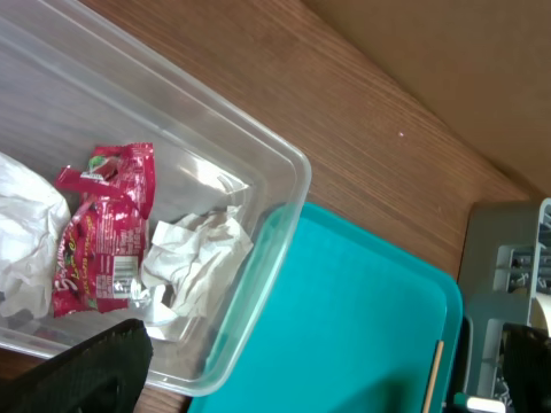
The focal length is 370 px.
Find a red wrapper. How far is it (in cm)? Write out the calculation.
Location: (103, 244)
Endpoints: (102, 312), (105, 147)
Apparent size = √((105 − 102)² + (312 − 147)²) = 165 px
Actual size ≈ 12.5 cm
Distance = focal length × actual size / apparent size = 370 × 12.5 / 165 = 28.0 cm
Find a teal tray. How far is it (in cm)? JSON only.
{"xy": [364, 305], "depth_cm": 43.0}
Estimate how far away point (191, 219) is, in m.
0.326
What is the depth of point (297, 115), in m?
0.416
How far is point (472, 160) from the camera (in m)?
0.567
